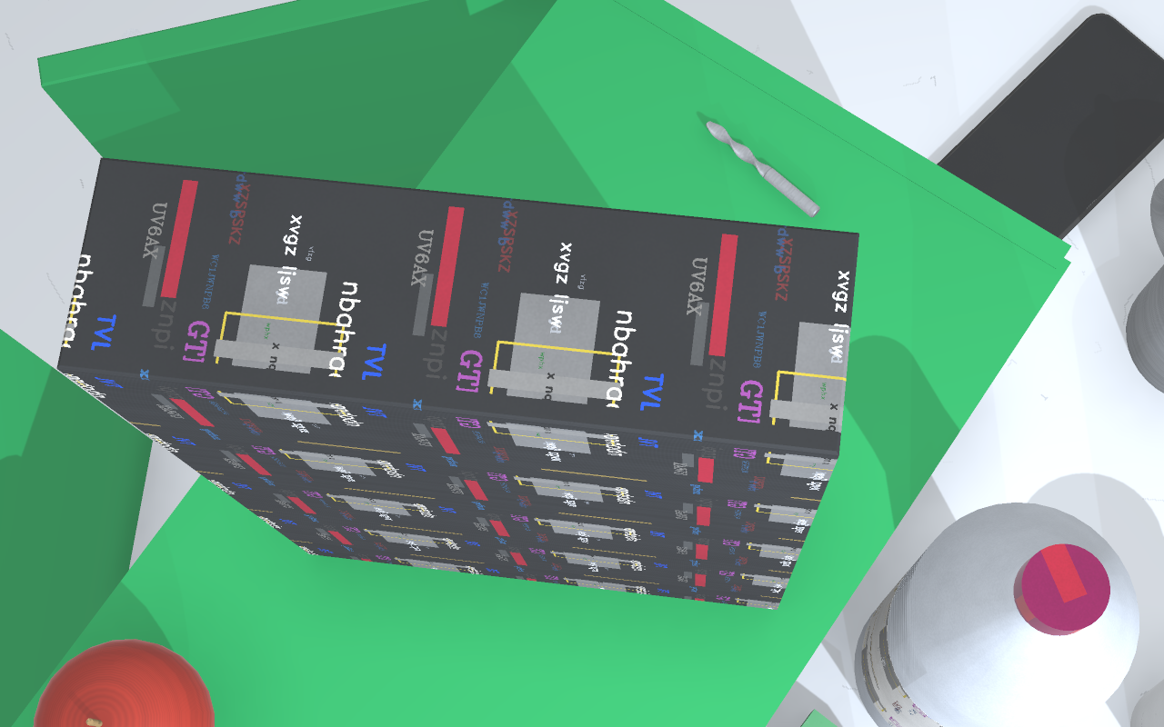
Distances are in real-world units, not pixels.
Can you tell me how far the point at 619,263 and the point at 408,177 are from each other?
54.3cm

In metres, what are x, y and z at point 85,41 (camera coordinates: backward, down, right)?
(-1.023, -0.188, -0.290)

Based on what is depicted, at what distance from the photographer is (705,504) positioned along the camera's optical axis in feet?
1.59

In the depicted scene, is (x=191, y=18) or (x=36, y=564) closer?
(x=36, y=564)

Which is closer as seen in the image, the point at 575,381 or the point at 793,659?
the point at 575,381

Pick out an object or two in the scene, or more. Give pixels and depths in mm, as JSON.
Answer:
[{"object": "bottle", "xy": [1001, 626], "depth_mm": 632}]

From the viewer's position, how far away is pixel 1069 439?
0.93 m

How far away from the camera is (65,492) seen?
2.743 feet

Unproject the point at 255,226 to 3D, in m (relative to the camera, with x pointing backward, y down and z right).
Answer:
(-0.425, -0.033, -0.079)

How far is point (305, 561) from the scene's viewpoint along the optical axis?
700mm

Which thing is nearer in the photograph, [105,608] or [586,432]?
[586,432]

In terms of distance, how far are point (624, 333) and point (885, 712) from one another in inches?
18.93

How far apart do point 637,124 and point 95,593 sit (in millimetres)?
378

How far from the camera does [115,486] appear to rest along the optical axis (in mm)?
903

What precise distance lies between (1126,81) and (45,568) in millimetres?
626

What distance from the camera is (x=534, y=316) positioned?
0.41 metres

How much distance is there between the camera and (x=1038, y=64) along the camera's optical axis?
0.98 meters

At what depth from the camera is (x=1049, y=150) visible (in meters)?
0.96
